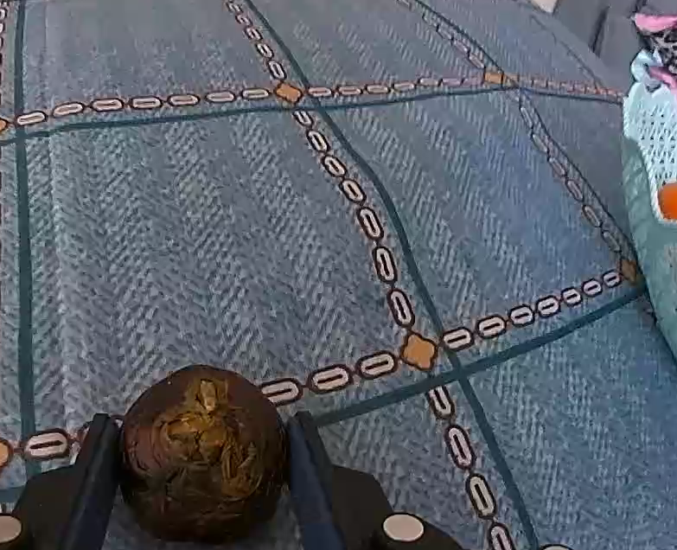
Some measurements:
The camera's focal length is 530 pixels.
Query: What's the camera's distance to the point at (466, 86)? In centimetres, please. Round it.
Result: 27 centimetres, roughly.
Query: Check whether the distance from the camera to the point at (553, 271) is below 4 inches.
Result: No
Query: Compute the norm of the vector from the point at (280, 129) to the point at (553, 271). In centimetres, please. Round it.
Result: Roughly 12 centimetres.
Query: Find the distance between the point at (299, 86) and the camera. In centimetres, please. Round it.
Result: Roughly 23 centimetres.
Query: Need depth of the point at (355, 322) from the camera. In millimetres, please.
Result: Depth: 161 millimetres.
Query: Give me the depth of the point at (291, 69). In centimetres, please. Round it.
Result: 24 centimetres.
